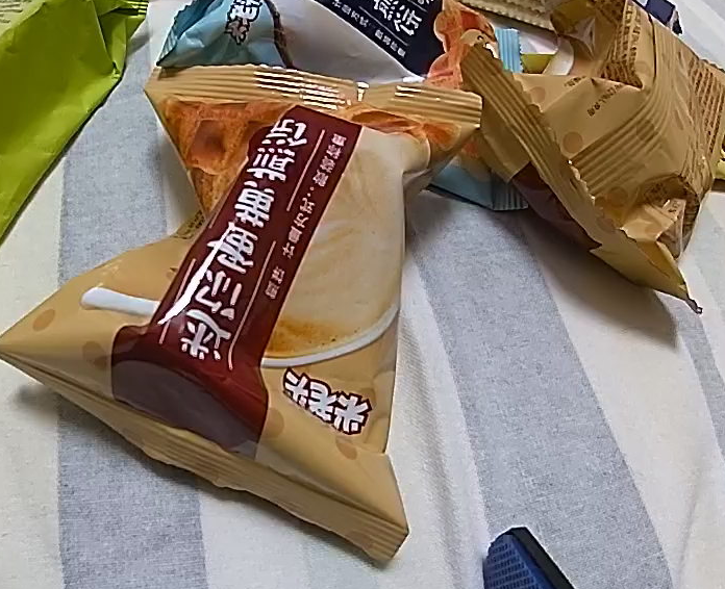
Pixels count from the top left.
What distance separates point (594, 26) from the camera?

Point (594, 26) sits 16.0 centimetres from the camera.

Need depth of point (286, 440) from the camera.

In camera coordinates, point (286, 440) has a depth of 10.0 centimetres.

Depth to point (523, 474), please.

Along the camera's viewing axis, point (523, 474) is 12.1 centimetres out.

